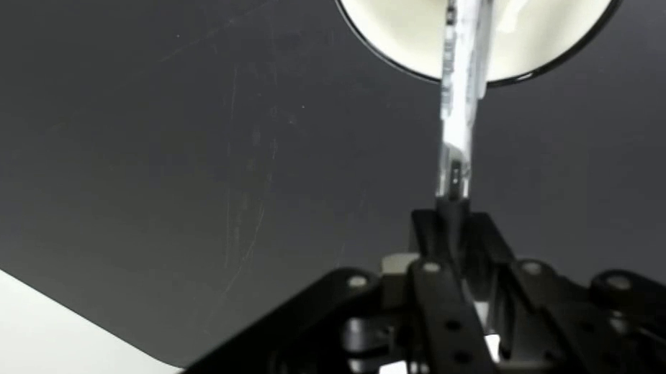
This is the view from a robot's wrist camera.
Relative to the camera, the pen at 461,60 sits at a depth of 14.4 cm.
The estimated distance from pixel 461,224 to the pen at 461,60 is 4.9 cm.
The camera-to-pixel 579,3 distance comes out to 16.4 cm.
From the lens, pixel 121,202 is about 51.3 cm away.
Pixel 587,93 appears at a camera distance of 28.7 cm.
